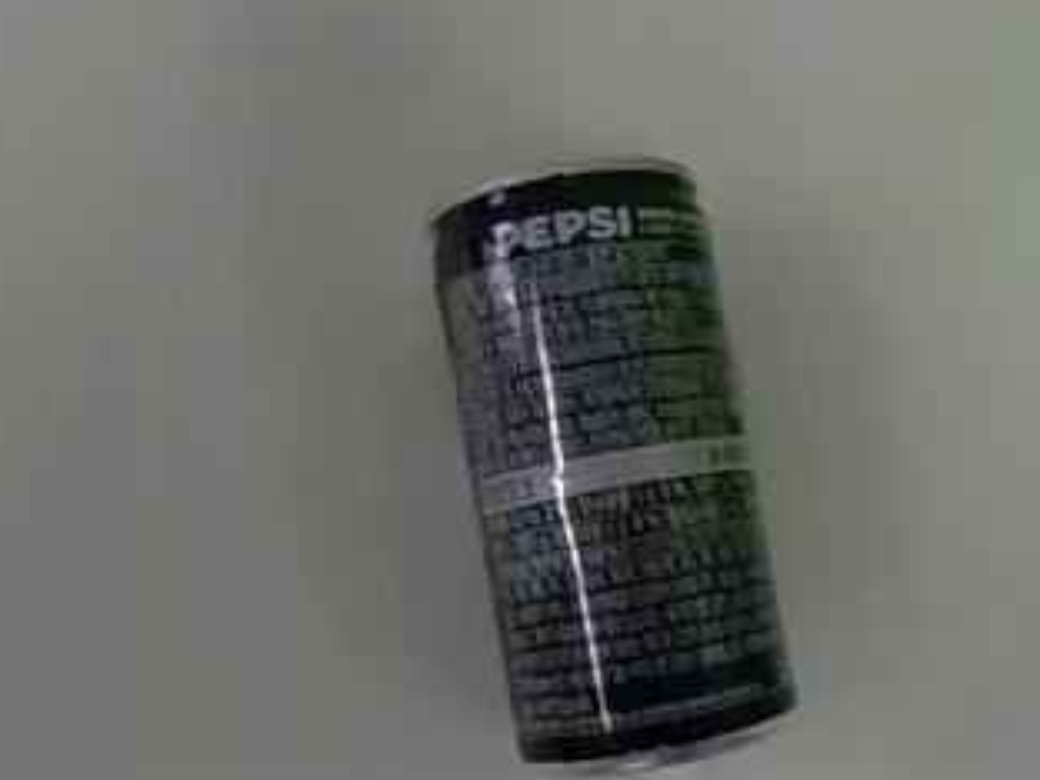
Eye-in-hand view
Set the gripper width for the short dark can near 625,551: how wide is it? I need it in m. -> Approximately 0.048 m.
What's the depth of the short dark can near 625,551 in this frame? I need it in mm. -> Around 221 mm.
